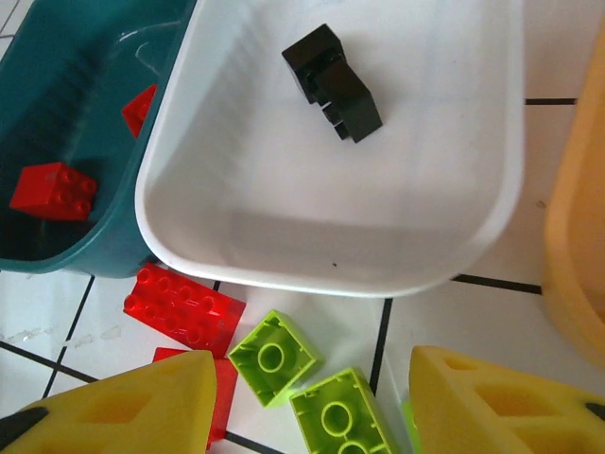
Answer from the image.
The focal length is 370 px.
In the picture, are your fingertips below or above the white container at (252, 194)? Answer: below
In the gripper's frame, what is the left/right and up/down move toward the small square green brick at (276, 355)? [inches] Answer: left: 0.6 inches and down: 2.3 inches
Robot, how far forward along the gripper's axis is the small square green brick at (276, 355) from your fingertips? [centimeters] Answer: roughly 6.4 centimeters
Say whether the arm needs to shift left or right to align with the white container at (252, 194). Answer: left
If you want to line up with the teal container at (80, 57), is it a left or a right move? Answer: left
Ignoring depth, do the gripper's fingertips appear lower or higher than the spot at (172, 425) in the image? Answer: higher
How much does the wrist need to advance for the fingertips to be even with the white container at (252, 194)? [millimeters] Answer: roughly 148 millimeters
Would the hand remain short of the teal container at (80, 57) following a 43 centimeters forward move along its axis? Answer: no
